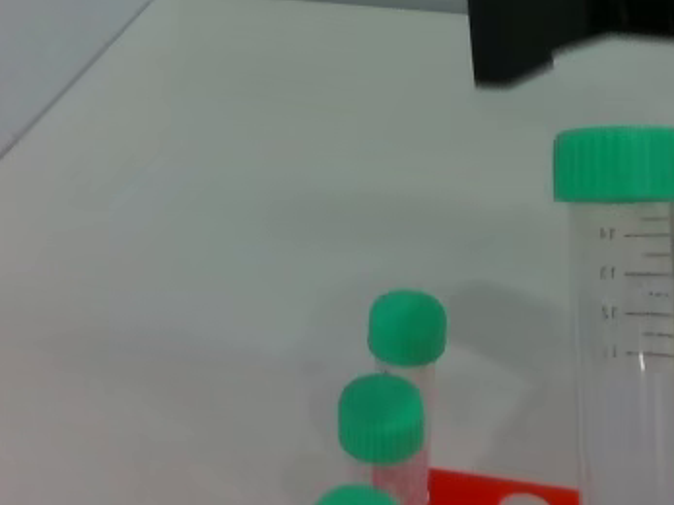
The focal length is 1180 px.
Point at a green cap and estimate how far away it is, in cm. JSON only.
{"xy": [381, 404], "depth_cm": 28.1}
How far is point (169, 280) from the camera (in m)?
0.516
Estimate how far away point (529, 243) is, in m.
0.549
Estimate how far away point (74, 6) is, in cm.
65.9
